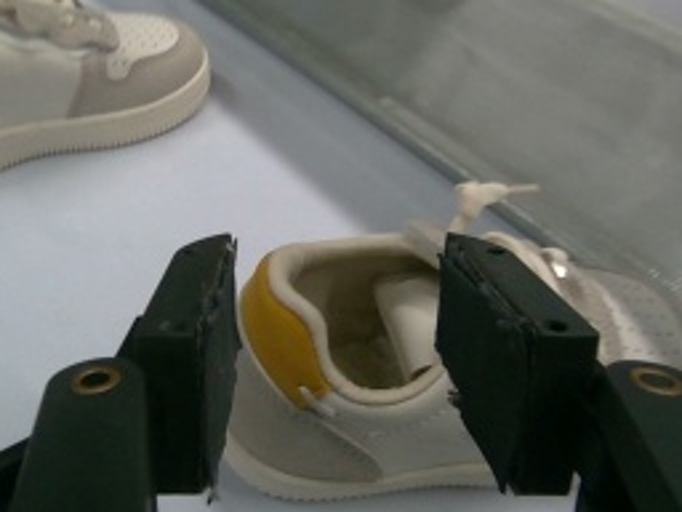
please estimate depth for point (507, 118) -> ~0.323m.
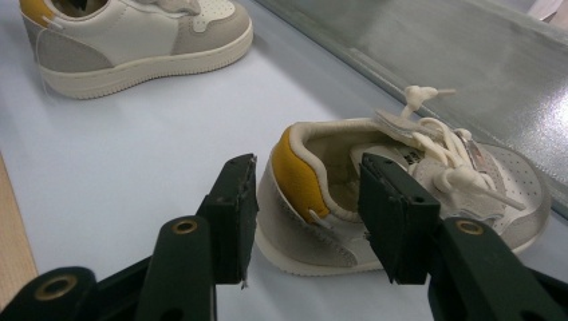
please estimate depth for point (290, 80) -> ~0.244m.
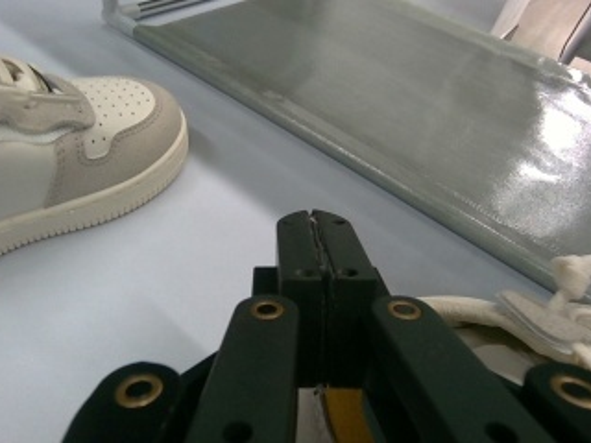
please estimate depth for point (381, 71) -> ~0.307m.
